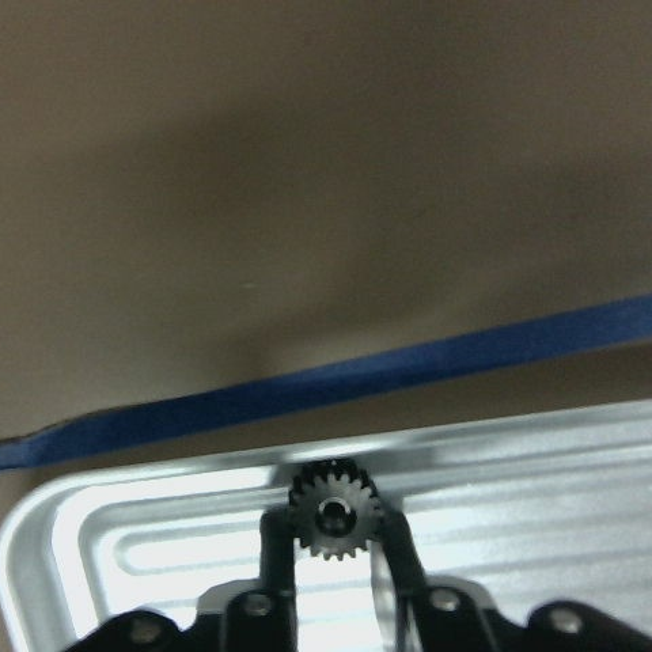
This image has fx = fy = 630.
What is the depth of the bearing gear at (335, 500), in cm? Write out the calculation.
True size ≈ 2.2 cm
Endpoints: (335, 459), (335, 554)
Size in pixels = 554 - 459 = 95 px
Distance from the camera = focal length · true size / size in pixels = 630 · 2.2 / 95 = 14.6 cm
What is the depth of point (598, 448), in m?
0.15
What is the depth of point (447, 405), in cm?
15.3
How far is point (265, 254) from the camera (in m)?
0.15
